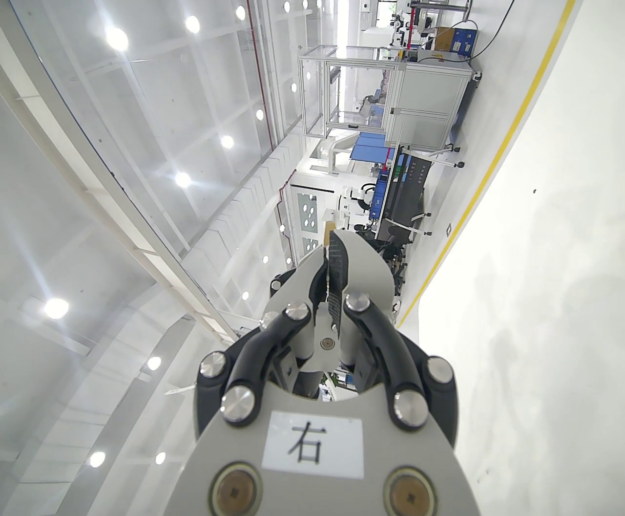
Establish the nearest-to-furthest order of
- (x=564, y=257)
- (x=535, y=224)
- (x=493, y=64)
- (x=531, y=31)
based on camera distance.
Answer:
(x=564, y=257) → (x=535, y=224) → (x=531, y=31) → (x=493, y=64)

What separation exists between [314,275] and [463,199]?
244.2 cm

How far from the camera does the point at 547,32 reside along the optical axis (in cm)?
118.9

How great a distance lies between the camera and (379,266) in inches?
4.02

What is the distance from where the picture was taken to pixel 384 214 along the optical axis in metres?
3.069

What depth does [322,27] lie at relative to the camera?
432.0cm

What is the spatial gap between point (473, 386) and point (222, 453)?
0.362 m

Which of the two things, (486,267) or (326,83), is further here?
(326,83)

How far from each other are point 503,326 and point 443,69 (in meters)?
2.772

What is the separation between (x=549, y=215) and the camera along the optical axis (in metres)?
0.217

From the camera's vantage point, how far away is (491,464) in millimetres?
222

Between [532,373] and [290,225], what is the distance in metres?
6.007

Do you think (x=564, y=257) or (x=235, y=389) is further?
(x=564, y=257)

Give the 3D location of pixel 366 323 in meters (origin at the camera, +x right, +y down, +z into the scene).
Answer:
(0.019, 0.027, 0.079)

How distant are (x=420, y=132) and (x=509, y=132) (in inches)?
47.37

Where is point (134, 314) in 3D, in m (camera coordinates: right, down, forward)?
(-2.145, 0.864, 2.749)

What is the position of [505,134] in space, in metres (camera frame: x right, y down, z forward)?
(1.351, -0.753, 1.561)

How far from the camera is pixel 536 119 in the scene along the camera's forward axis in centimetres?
25.9

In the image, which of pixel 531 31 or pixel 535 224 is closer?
pixel 535 224

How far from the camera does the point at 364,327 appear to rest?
0.079 m

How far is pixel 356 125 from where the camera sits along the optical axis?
2938mm

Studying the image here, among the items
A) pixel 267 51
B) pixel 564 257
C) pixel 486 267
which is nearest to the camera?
pixel 564 257

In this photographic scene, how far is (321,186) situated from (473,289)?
5357 millimetres
